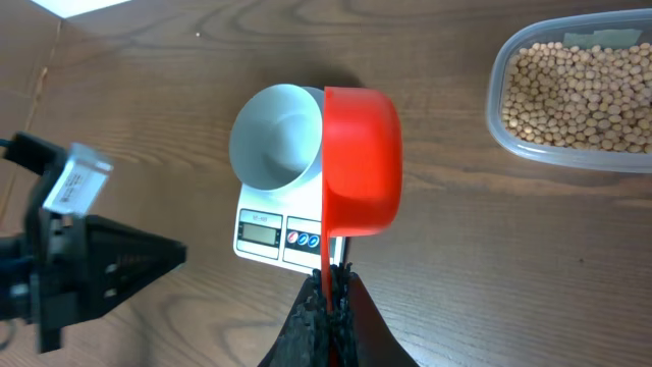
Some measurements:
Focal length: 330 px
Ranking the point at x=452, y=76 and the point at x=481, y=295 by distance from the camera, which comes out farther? point at x=452, y=76
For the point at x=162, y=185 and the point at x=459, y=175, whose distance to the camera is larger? point at x=162, y=185
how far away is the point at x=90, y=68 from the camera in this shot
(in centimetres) 72.3
